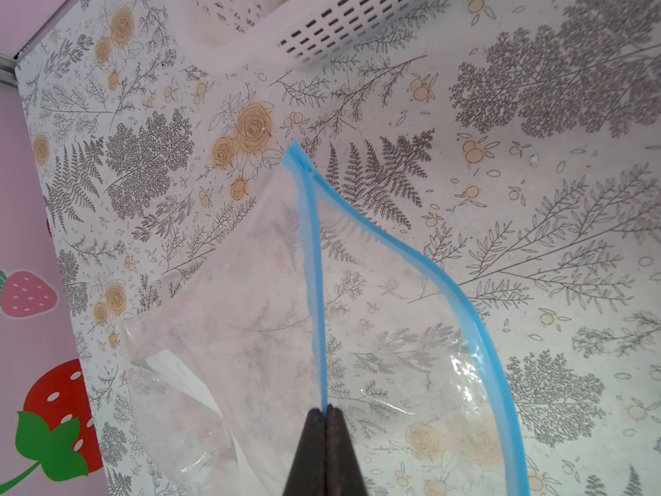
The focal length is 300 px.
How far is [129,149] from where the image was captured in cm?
35.4

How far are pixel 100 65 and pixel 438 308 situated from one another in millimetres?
465

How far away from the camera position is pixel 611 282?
0.193 metres

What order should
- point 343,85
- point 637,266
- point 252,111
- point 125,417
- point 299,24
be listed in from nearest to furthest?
point 299,24
point 637,266
point 343,85
point 252,111
point 125,417

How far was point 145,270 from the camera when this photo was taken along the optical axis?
0.356 metres

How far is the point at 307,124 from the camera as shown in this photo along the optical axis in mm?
266

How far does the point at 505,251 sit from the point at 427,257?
5.4 cm

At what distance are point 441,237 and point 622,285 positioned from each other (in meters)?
0.112

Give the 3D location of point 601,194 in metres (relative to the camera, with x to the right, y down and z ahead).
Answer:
(0.173, -0.032, 0.193)

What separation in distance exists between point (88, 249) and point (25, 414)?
24.0cm

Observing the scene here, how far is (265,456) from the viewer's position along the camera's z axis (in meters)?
0.295

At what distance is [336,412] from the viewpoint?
0.089 meters

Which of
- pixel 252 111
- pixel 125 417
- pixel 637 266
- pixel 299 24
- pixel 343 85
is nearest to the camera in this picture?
pixel 299 24

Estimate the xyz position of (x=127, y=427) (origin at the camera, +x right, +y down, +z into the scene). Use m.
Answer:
(-0.272, 0.224, 0.387)

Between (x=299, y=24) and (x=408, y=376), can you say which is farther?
(x=408, y=376)

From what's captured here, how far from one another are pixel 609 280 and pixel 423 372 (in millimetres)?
136

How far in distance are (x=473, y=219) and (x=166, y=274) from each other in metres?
0.326

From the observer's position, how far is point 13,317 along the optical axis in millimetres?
416

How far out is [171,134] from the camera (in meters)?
0.328

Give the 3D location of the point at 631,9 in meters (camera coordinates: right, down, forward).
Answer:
(0.180, -0.133, 0.184)

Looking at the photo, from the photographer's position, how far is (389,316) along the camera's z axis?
0.246m

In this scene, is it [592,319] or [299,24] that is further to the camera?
[592,319]

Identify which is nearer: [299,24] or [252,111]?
[299,24]
